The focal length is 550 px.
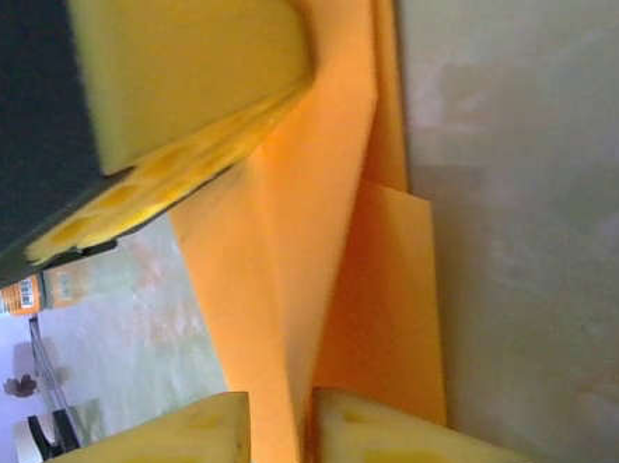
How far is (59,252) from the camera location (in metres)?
0.102

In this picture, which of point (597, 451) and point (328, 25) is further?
point (328, 25)

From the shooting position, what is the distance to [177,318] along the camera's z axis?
7.23 inches

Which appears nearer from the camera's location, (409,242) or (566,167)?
(566,167)

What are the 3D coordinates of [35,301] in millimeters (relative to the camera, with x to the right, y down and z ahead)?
(-257, 66, 496)

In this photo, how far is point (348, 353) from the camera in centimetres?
9.8

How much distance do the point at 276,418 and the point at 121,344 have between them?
0.162 m

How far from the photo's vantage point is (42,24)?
7.4 centimetres

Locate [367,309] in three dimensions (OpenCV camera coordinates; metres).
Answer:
(0.009, 0.013, 0.092)

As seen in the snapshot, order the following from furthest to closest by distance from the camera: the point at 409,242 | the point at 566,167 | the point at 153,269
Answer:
the point at 153,269 > the point at 409,242 > the point at 566,167

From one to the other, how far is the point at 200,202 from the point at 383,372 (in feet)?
0.238

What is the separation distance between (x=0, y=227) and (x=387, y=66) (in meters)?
0.063

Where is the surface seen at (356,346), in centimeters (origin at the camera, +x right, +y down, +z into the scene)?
(0.8, 2.0, 9.6)

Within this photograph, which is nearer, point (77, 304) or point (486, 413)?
point (486, 413)

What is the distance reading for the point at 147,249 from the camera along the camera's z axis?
0.201m

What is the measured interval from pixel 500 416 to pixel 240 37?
2.66 inches

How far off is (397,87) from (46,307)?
0.510 m

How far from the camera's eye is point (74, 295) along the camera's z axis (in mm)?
357

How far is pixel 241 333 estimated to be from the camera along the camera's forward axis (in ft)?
0.440

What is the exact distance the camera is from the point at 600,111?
0.192 feet

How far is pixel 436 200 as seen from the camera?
0.260ft

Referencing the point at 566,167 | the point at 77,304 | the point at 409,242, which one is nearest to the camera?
the point at 566,167

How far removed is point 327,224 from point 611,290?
4.6 cm
